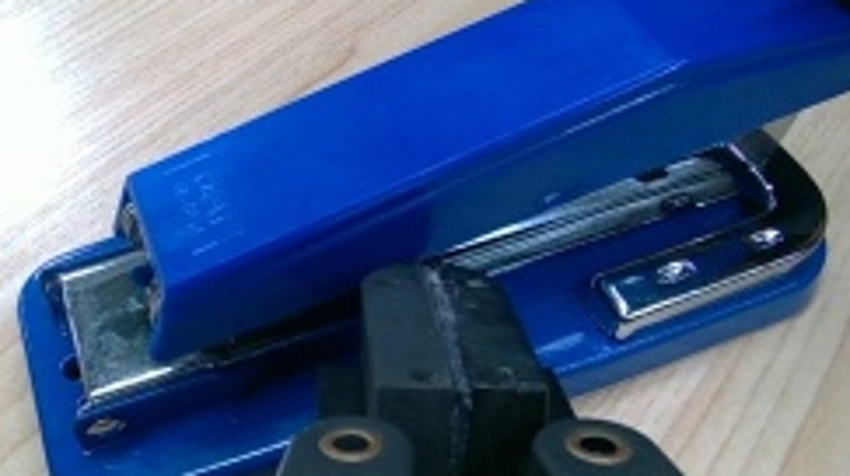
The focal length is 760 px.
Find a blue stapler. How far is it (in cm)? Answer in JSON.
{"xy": [547, 152], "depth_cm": 9.7}
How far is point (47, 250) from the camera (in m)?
0.142
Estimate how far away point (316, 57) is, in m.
0.173
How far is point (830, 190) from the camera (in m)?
0.149
